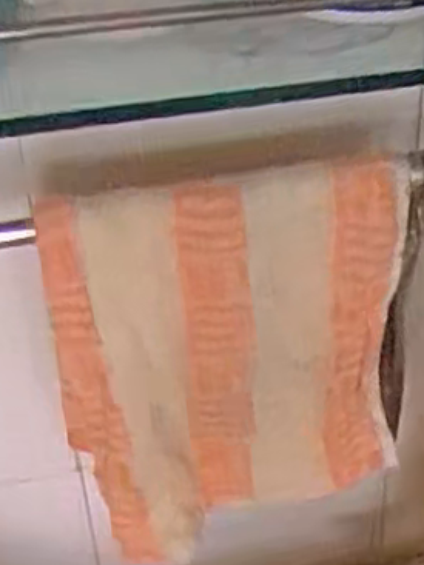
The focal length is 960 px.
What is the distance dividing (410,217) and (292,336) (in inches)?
3.02

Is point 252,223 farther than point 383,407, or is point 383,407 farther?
point 383,407

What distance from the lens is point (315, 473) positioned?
505mm

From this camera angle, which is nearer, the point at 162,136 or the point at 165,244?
the point at 165,244

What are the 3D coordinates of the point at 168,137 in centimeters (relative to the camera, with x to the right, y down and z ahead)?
(-2.1, -7.1, 47.3)

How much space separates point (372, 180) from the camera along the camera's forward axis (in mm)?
419

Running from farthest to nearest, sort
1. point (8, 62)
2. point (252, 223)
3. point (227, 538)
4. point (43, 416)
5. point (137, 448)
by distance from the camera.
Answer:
point (227, 538) → point (43, 416) → point (137, 448) → point (252, 223) → point (8, 62)

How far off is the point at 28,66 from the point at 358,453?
27.6 centimetres

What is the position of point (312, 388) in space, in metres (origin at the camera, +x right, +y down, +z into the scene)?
(0.049, 0.052, 0.467)

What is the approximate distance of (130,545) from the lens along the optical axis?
1.558 ft

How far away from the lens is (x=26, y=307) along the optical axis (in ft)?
1.57

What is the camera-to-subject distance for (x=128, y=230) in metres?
0.40

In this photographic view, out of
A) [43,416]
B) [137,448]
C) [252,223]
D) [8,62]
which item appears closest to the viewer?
[8,62]

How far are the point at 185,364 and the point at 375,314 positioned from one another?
0.298ft

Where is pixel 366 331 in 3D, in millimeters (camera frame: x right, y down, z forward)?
(73, 23, 448)

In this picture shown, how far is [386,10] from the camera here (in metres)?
0.35

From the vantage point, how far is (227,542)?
2.071 ft

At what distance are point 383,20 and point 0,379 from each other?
0.28 m

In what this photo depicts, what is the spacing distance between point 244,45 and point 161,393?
172 mm

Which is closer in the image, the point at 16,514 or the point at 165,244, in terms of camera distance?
the point at 165,244

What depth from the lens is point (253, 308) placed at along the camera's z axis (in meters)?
0.43

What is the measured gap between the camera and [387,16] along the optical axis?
0.36 metres

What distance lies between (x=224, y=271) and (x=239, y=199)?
0.04m
